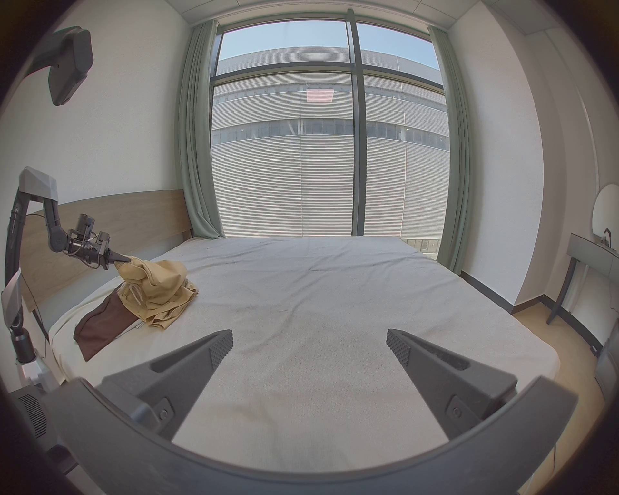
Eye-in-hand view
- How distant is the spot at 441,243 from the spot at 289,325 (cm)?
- Around 167.7 centimetres
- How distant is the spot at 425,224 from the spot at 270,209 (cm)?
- Around 152.5 centimetres
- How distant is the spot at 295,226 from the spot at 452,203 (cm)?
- Around 152.8 centimetres
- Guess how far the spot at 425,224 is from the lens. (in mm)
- Around 1452 millimetres
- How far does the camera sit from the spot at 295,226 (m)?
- Around 1.571 metres
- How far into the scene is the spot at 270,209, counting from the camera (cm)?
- Around 151.2 centimetres
